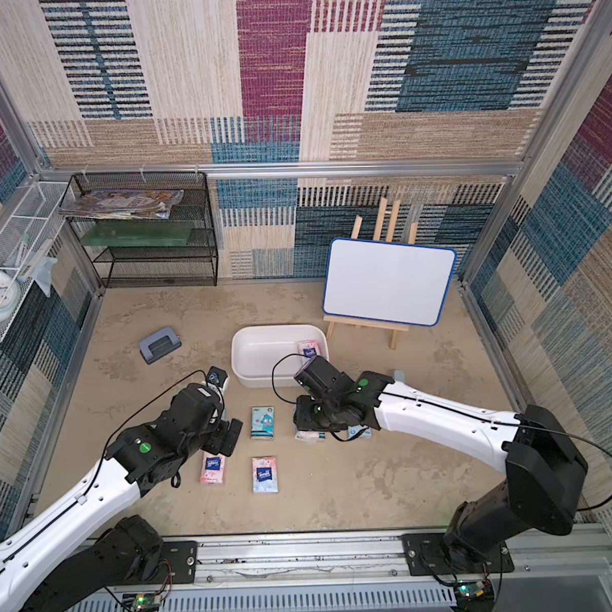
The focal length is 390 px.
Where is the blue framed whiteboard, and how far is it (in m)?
(362, 278), 0.954 m
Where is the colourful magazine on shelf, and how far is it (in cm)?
(137, 203), 87.2 cm
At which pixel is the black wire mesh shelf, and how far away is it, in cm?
(140, 229), 109.3 cm
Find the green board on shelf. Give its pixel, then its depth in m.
(98, 232), 1.031 m
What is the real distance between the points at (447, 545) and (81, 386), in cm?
88.5
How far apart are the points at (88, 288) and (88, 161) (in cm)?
42.4
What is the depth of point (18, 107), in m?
0.844
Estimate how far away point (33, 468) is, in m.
0.920
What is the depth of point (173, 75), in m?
0.798
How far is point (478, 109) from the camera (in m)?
0.870
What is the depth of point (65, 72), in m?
0.788
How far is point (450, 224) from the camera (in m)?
1.123
